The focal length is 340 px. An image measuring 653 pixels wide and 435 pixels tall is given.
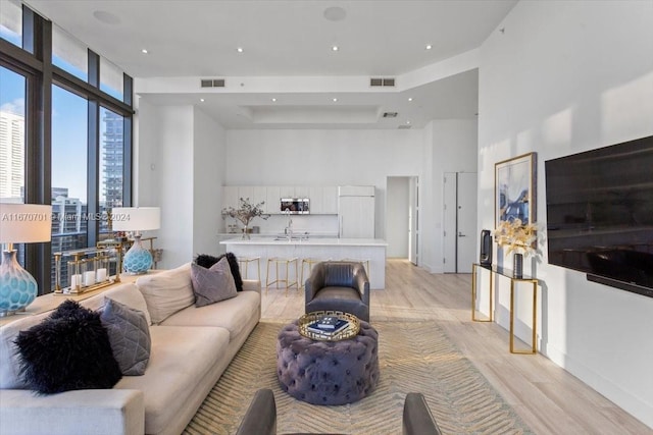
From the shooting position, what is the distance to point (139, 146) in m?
6.75

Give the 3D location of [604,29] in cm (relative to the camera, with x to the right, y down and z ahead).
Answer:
(230, -156, 281)

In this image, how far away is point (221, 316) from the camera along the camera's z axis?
3.26m

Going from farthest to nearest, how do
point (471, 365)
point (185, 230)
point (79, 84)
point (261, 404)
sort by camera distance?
point (185, 230) > point (79, 84) > point (471, 365) > point (261, 404)

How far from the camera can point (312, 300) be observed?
4.09m

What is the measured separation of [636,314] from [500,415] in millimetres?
1246

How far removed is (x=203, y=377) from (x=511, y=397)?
2428 mm

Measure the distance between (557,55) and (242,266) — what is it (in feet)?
18.7

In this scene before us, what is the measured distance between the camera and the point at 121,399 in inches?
63.9

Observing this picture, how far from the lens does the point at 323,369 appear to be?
101 inches

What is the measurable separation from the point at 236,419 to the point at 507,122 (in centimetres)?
443

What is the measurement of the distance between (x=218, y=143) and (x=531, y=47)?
722 centimetres

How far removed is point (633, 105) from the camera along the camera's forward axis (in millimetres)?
2543

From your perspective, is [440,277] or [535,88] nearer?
[535,88]

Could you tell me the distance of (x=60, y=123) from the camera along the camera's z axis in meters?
5.08

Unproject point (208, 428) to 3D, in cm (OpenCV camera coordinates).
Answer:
(-81, 145, 233)

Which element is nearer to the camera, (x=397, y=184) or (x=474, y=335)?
(x=474, y=335)

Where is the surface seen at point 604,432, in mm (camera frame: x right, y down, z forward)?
(1894, 1466, 2312)

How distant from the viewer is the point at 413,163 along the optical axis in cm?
937

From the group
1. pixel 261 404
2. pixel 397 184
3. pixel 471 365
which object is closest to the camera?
pixel 261 404

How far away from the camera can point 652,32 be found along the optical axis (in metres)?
2.39

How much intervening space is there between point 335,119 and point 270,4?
177 inches
